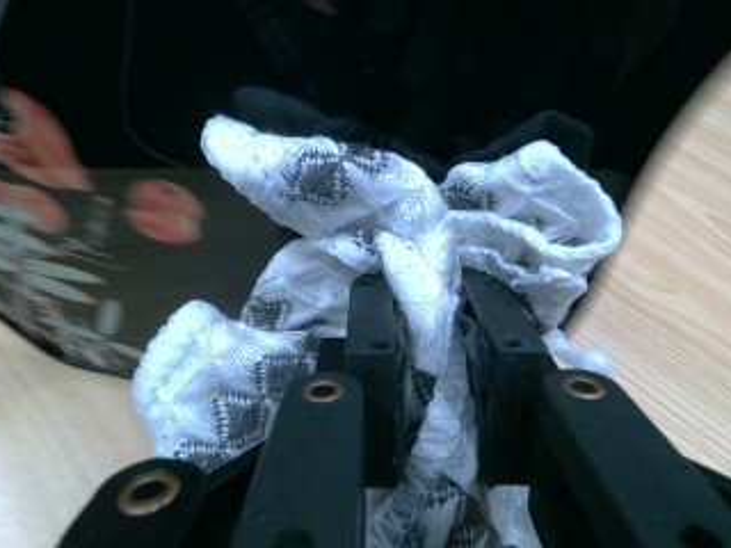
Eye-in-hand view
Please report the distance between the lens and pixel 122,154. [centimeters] From the lens, pixel 122,154 is about 10.4 cm away.
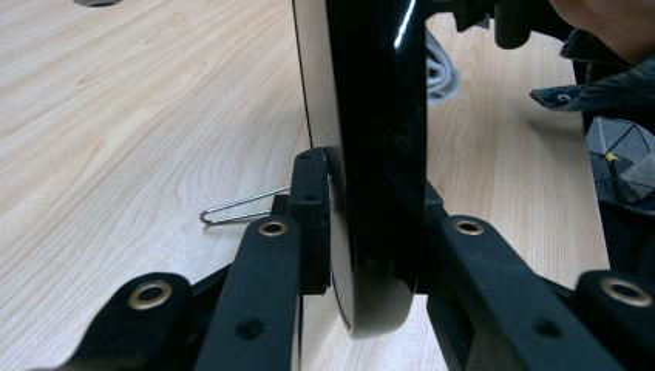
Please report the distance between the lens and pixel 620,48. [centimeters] From the lens, pixel 620,48 is about 21.4 cm away.
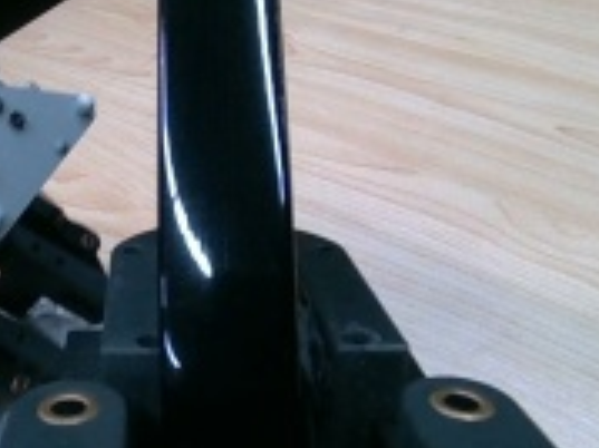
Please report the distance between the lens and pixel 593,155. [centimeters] From the lens, pixel 593,155 is about 37.0 cm away.
